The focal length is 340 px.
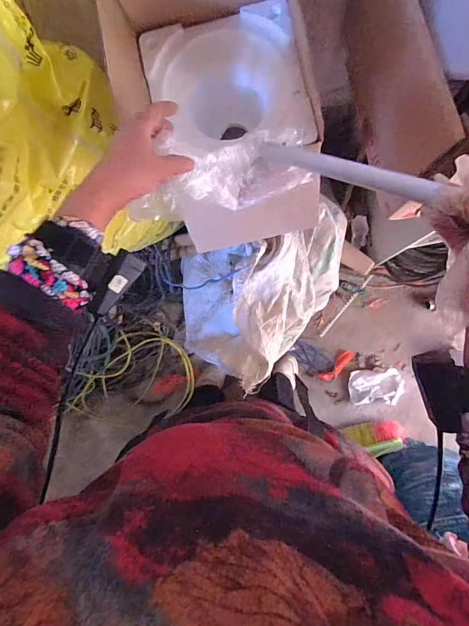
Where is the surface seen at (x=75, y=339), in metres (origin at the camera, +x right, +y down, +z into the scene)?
(-0.428, 0.069, 0.935)

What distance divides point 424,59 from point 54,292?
52.3cm

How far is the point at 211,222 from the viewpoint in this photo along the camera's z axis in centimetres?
52.0

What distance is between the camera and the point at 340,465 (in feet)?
0.924

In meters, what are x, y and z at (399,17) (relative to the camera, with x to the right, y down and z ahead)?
(0.226, -0.406, 0.451)

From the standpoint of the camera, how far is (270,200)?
0.503 m

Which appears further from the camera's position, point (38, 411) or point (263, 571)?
point (38, 411)

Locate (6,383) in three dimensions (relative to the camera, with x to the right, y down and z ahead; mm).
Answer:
(-172, 52, 264)

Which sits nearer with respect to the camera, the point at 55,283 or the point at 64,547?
the point at 64,547

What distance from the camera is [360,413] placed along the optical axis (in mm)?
1193

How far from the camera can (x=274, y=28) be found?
0.482m

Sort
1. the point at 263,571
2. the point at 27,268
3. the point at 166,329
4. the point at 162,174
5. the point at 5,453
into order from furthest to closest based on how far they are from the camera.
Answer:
the point at 166,329 > the point at 162,174 > the point at 27,268 > the point at 5,453 > the point at 263,571

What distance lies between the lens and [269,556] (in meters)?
0.178

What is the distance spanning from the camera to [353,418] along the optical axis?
1.180 meters

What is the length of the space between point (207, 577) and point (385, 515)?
0.448 ft

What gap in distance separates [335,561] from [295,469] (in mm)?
72

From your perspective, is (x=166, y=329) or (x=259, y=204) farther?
(x=166, y=329)

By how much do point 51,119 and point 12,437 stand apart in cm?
40.1

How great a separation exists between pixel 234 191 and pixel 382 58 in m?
0.316

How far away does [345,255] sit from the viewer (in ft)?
3.842

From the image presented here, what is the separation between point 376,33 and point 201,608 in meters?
0.707

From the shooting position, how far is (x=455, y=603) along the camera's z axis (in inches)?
6.75

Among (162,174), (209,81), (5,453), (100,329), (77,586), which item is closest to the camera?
(77,586)
